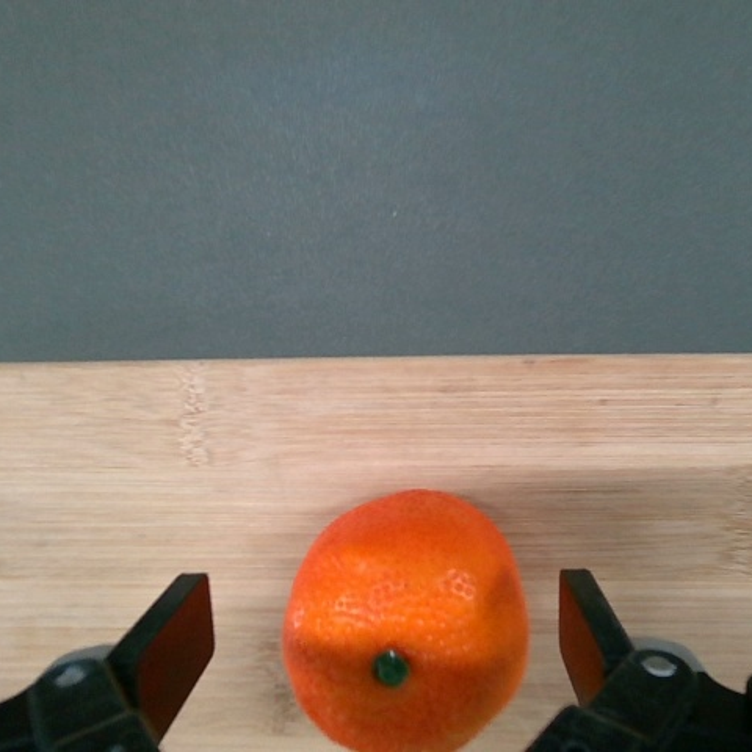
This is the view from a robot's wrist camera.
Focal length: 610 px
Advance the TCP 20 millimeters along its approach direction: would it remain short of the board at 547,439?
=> Yes.
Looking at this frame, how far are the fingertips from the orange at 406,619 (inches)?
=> 0.8 inches.
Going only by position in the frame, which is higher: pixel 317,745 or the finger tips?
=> The finger tips.
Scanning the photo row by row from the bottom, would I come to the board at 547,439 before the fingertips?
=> No.
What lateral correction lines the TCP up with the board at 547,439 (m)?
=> 0.050 meters right.
